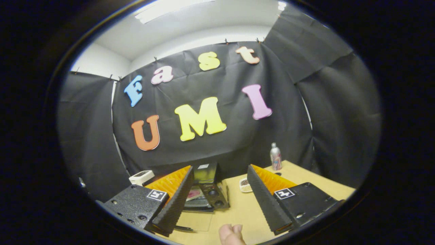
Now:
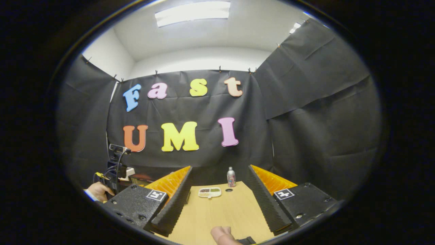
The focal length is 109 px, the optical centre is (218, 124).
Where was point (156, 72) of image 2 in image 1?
[155, 58]
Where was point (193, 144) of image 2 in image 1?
[218, 124]
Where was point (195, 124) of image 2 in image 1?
[215, 99]
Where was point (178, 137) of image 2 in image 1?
[198, 119]
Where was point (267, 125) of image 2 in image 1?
[297, 90]
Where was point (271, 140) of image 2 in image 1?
[305, 107]
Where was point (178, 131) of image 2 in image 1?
[197, 112]
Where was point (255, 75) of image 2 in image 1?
[266, 43]
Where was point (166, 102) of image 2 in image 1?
[175, 83]
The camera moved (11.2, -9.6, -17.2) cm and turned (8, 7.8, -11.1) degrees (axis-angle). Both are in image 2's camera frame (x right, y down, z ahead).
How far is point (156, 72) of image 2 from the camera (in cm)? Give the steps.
Same point in image 1: (155, 58)
Lens distortion: too large to triangulate
Depth ≈ 98.6 cm
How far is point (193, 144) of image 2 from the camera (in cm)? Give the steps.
Same point in image 1: (218, 124)
Lens distortion: small
Without the rotation = (218, 124) rotated by (-8, -7.8, 11.1) degrees = (202, 138)
Shift in x = 202 - 193 = 9 px, too small to triangulate
Depth ≈ 91.0 cm
